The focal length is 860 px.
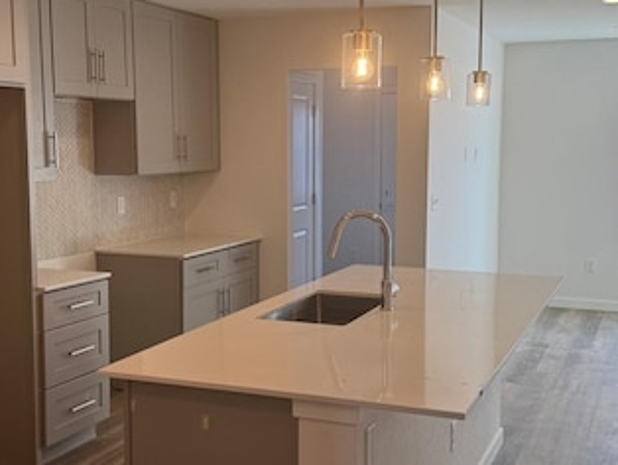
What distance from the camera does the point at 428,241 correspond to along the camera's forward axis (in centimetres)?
553

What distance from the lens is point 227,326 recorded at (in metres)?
3.05

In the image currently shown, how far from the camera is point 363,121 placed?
7.59m

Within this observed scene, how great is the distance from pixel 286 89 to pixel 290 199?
731 millimetres

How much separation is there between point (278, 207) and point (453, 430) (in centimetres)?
274

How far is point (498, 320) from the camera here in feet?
10.1

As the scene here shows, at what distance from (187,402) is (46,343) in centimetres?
171

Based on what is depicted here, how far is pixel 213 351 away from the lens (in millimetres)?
2672

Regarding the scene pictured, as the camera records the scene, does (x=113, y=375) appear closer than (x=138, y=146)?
Yes

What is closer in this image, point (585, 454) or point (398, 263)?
point (585, 454)

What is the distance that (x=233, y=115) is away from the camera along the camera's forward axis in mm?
5887

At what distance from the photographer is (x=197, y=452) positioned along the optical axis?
2.47 m

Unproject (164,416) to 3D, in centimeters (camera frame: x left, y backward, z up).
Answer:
(42, -250, -54)

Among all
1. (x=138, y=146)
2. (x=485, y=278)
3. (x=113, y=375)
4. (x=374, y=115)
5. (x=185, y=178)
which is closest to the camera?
(x=113, y=375)

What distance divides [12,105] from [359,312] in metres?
1.75

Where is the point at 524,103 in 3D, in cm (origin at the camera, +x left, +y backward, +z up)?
(-194, -785, 116)

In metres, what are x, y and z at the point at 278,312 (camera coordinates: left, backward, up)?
(0.12, -3.34, -0.31)

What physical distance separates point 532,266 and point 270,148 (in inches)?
131

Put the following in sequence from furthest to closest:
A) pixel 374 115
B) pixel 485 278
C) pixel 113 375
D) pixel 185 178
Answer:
pixel 374 115 → pixel 185 178 → pixel 485 278 → pixel 113 375

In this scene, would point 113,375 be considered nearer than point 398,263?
Yes

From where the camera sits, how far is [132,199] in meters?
5.48

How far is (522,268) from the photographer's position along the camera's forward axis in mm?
8017

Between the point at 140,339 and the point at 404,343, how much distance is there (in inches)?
107
